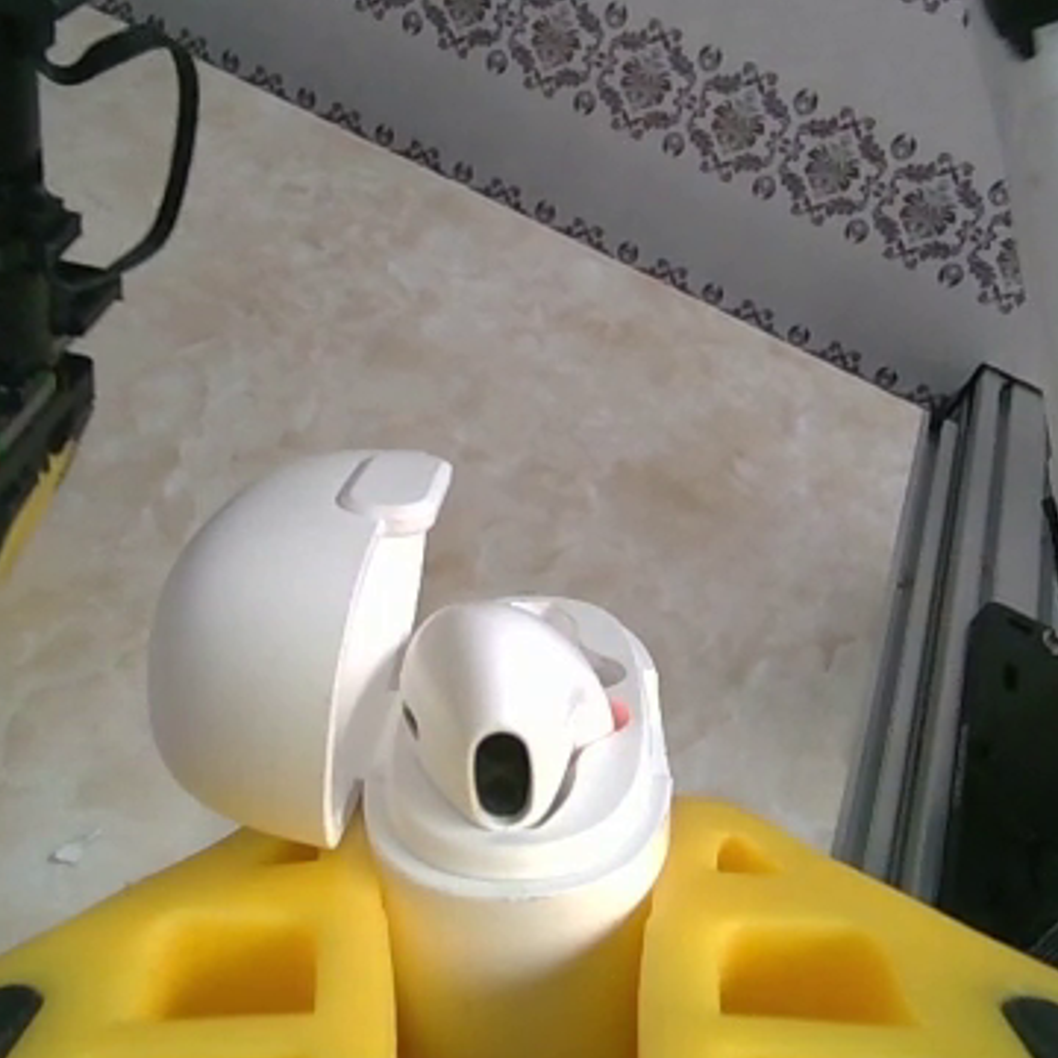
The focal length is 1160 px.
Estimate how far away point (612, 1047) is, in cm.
7.7
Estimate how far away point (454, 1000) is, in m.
0.07
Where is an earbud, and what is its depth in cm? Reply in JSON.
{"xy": [501, 695], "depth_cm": 7.3}
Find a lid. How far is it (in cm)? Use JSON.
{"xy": [283, 621], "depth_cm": 7.1}
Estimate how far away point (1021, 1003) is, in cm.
6.1
